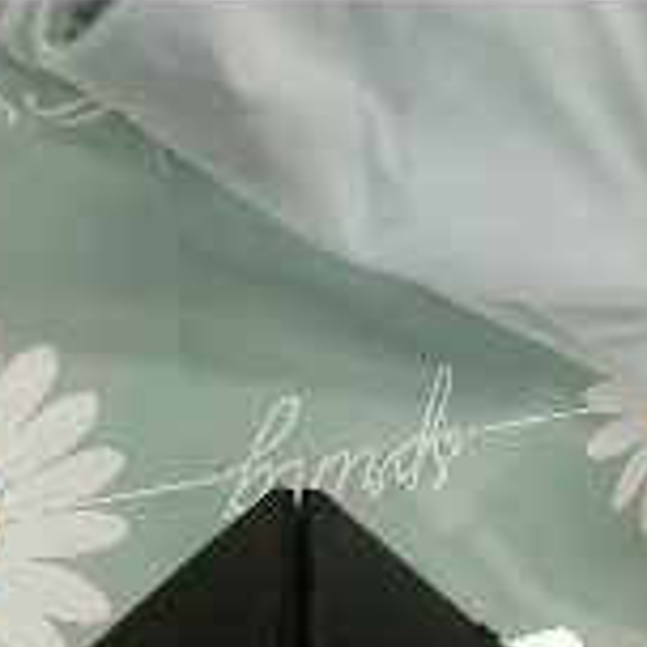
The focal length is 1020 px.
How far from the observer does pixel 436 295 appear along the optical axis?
363mm

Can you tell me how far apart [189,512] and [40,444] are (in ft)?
0.173

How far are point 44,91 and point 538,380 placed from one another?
21.0 cm

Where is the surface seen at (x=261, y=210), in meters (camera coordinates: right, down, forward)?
(-0.019, -0.036, 0.325)

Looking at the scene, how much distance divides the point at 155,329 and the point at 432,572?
0.458 ft

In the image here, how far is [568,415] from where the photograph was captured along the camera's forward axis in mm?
401

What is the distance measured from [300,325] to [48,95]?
0.105 m

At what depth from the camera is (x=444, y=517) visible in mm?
370

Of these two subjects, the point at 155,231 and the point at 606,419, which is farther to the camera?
the point at 606,419

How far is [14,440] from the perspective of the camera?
0.287 metres

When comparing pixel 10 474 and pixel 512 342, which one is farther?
pixel 512 342

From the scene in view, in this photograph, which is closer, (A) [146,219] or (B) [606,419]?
(A) [146,219]

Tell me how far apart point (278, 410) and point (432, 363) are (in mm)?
64

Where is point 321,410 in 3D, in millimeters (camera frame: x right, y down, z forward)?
(-1, 29, 340)

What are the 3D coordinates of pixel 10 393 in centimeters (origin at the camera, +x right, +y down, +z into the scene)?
(-8.8, 2.0, 28.6)

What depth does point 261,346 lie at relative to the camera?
327 mm

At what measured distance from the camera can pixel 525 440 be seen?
0.390 metres

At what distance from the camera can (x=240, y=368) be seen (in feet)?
1.061

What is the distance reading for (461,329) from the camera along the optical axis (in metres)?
0.370

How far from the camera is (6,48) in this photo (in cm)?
28.2

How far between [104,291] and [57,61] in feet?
0.215
